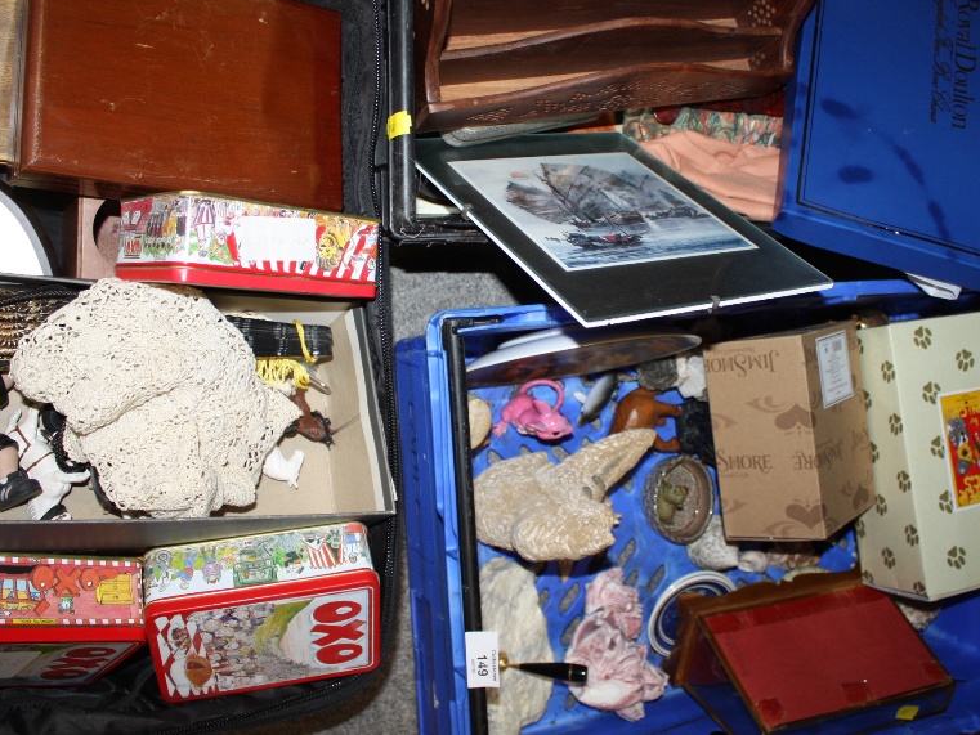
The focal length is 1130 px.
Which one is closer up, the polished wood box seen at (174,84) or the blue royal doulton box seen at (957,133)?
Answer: polished wood box
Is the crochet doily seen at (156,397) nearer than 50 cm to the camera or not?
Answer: no
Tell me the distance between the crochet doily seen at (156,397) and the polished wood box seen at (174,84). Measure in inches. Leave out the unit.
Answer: 7.6
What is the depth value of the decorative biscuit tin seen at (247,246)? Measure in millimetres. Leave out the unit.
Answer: 688
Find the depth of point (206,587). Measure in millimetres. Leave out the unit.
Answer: 668
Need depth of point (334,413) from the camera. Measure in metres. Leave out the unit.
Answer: 0.799
